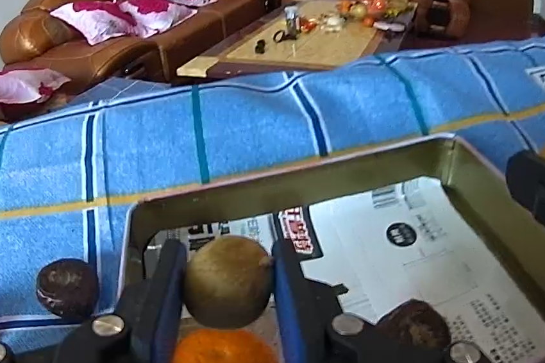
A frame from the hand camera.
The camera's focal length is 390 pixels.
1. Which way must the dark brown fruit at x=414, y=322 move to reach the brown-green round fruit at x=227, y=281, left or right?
Left
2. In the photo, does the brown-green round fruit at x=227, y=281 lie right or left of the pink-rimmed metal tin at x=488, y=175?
Left
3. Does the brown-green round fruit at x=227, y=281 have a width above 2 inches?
No
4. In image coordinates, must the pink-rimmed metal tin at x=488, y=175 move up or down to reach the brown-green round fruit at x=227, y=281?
Down
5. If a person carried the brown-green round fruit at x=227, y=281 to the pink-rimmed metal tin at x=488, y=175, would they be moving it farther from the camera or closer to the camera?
Farther
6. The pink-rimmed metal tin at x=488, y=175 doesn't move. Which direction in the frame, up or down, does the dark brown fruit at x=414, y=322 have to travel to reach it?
Up
